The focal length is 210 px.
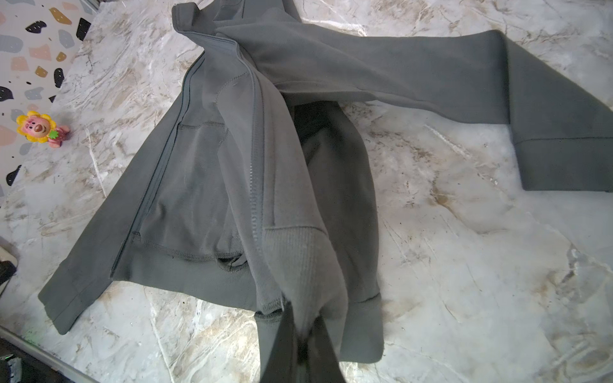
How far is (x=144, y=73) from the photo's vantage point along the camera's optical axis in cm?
45.9

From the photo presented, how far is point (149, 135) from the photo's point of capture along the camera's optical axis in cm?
40.3

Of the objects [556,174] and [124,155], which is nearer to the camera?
[556,174]

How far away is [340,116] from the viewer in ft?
0.979

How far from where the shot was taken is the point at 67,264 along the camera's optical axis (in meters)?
0.365

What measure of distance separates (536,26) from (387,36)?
196mm

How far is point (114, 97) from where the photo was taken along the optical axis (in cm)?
46.3

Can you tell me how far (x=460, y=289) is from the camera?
24.0cm

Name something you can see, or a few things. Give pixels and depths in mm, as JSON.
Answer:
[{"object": "jacket", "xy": [199, 172], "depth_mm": 352}]

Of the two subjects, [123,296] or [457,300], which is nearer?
[457,300]

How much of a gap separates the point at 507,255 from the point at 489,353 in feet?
0.319

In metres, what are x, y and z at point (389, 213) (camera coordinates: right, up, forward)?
(0.114, -0.029, 0.278)

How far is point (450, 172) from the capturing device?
0.895 feet

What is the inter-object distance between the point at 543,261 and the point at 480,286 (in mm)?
68

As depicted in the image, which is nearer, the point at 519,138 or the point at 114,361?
the point at 519,138

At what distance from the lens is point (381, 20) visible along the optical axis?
1.171 ft

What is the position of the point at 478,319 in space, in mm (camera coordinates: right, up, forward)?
(190, -131, 230)

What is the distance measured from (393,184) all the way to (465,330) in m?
0.167
